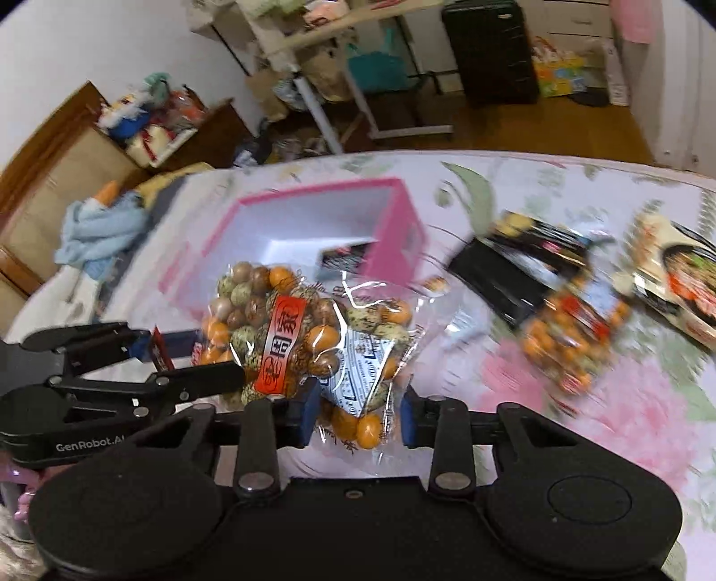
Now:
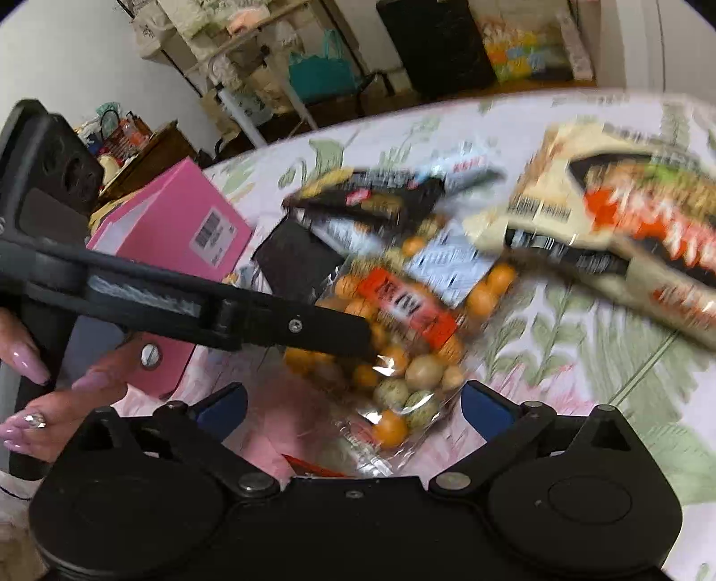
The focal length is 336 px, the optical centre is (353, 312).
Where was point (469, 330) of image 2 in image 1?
[611, 333]
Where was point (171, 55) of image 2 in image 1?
[220, 30]
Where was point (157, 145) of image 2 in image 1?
[212, 121]
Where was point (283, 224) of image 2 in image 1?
[474, 246]
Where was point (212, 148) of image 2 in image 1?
[256, 126]
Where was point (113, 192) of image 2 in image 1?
[167, 165]
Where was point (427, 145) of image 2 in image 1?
[560, 200]
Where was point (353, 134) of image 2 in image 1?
[489, 169]
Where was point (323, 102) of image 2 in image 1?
[379, 96]
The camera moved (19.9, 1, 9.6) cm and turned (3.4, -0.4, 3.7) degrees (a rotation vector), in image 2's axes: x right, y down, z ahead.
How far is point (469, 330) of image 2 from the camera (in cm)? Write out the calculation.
In image 1: (611, 333)
Lens distortion: too large to triangulate
Depth by eye ≈ 15.7 cm
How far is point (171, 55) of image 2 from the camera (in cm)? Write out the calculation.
In image 1: (220, 30)
Lens distortion: too large to triangulate
Depth by eye ≈ 127.1 cm
